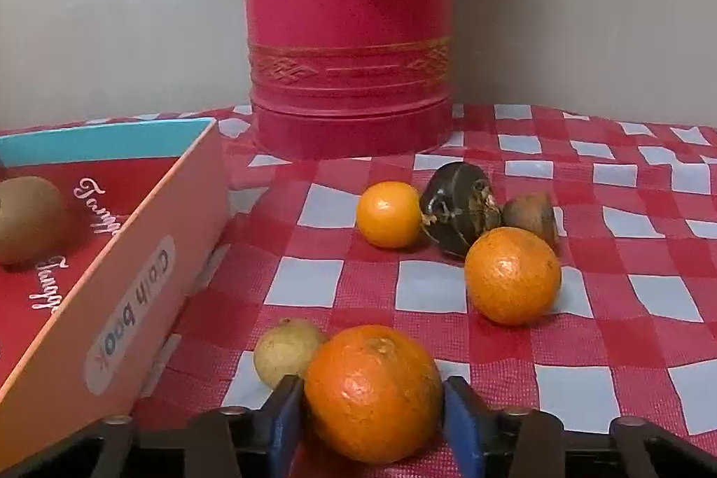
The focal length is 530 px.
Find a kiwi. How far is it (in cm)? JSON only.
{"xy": [18, 226], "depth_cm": 22.3}
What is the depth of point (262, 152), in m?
0.356
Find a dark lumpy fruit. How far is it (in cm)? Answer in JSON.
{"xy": [458, 201], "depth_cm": 22.7}
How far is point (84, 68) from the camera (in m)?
0.476
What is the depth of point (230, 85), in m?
0.474
